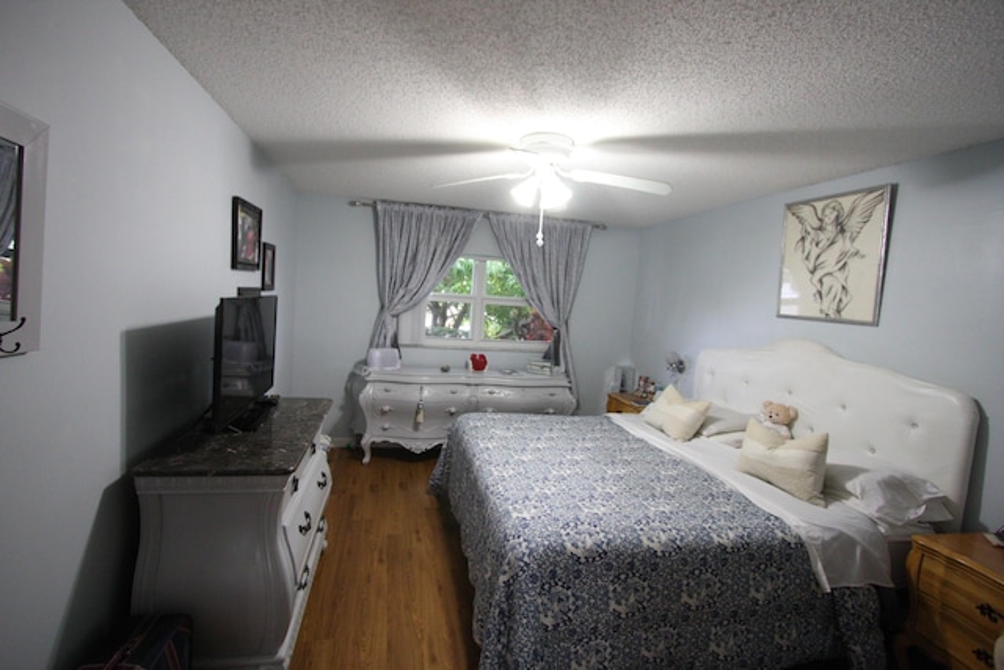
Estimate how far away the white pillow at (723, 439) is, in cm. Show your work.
Opposite edges: (707, 438), (744, 437)
Physical span: about 23.4 cm
Apparent span = sqrt((744 - 707)^2 + (438 - 437)^2) = 37 px
Focal length: about 470 px
Depth = focal length * physical span / apparent span = 470 * 23.4 / 37 = 297.2 cm
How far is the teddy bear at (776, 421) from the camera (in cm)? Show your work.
Opposite edges: (759, 412), (794, 424)
Physical span: about 22.2 cm
Apparent span = sqrt((794 - 759)^2 + (424 - 412)^2) = 37 px
Depth = focal length * physical span / apparent span = 470 * 22.2 / 37 = 282.0 cm
